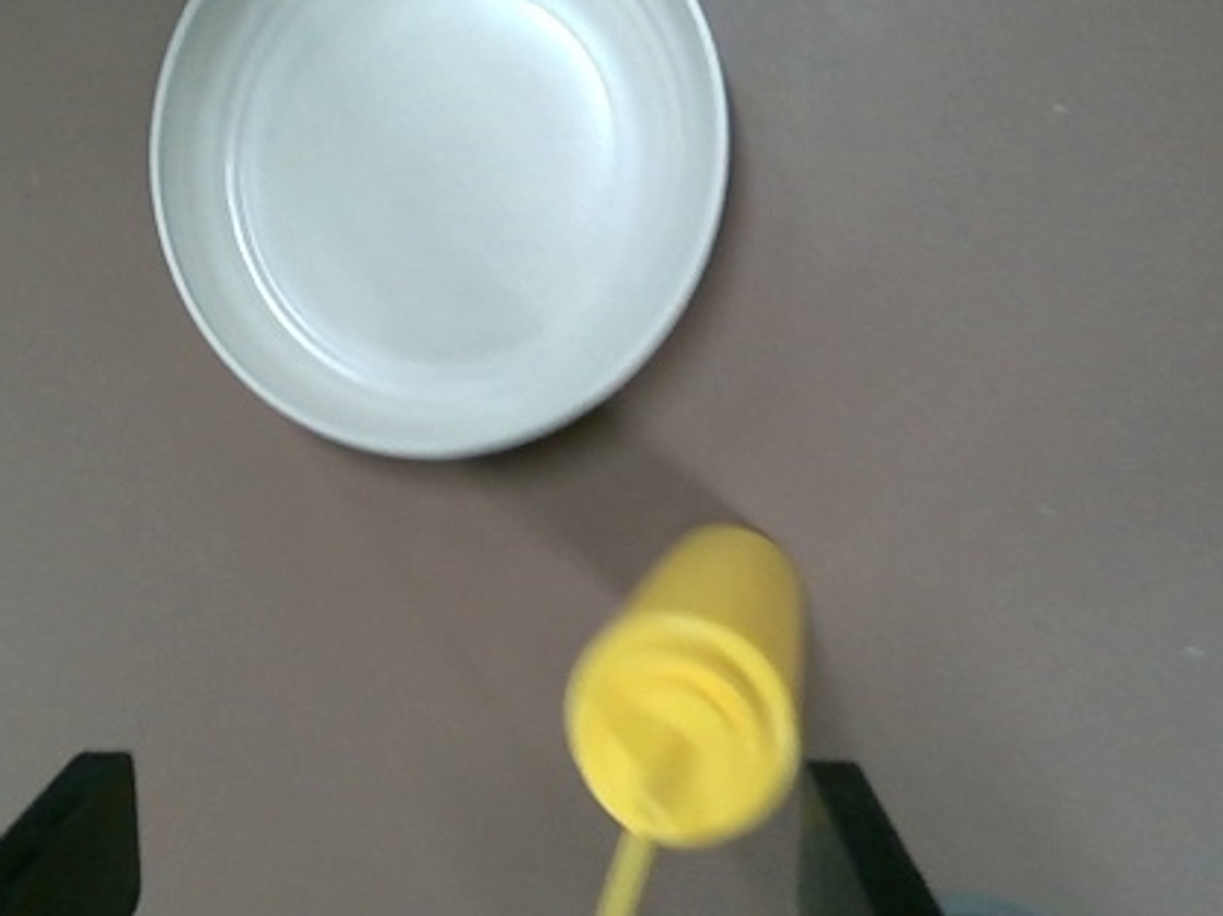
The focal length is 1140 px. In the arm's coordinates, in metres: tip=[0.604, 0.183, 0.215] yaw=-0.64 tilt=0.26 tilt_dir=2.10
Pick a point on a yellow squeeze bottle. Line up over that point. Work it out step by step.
Yellow squeeze bottle: at (680, 692)
Where the gripper would land: (598, 637)
Gap right in the picture: about 0.020 m
Gap up in the picture: about -0.008 m
Picture right, in the arm's axes = (cos(yaw), sin(yaw)) = (cos(-0.64), sin(-0.64)) = (0.802, -0.597)
Picture up, in the arm's axes = (-sin(yaw), cos(yaw)) = (0.597, 0.802)
Move = gap right * picture right + gap up * picture up = 0.020 * (0.802, -0.597) + (-0.008) * (0.597, 0.802) = (0.011, -0.018) m
New position = tip + move = (0.604, 0.183) + (0.011, -0.018) = (0.615, 0.165) m
Distance to move = sqrt(0.011^2 + (-0.018)^2) = 0.021 m
Lined up already (within 0.02 m)? 0.021 >= 0.02, so no
